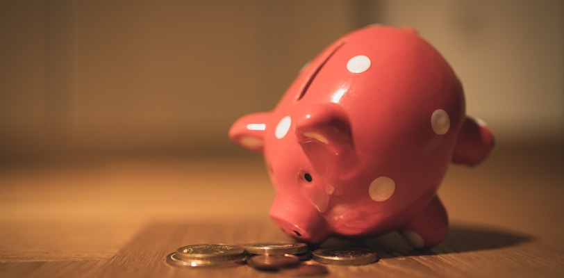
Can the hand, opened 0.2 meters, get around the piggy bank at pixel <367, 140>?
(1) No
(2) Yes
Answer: (2) Yes
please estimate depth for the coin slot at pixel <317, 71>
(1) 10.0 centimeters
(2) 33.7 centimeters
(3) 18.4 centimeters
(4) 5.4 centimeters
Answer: (2) 33.7 centimeters
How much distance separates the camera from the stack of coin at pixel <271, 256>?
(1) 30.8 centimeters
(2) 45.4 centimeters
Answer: (1) 30.8 centimeters
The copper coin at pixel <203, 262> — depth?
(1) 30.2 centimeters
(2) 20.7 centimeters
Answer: (1) 30.2 centimeters
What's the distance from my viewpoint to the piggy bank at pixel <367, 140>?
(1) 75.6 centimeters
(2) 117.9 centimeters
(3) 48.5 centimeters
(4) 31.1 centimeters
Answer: (4) 31.1 centimeters
